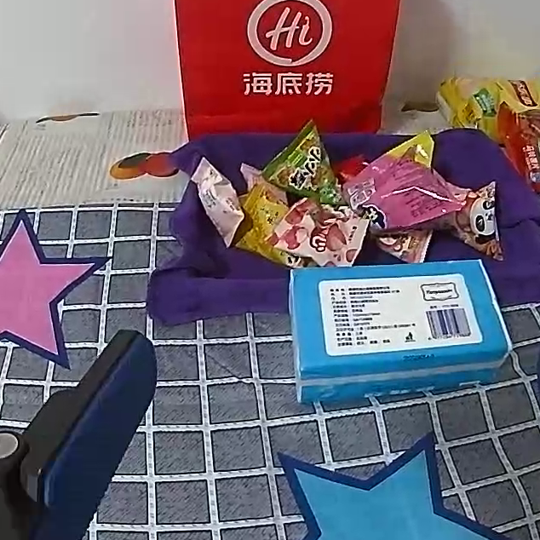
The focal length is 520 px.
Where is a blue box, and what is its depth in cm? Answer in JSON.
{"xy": [396, 326], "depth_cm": 36.4}
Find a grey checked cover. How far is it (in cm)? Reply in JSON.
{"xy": [197, 519], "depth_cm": 28.7}
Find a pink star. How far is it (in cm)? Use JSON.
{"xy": [13, 292], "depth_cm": 40.4}
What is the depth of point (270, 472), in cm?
32.3
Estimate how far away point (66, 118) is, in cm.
61.4
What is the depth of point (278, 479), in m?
0.320
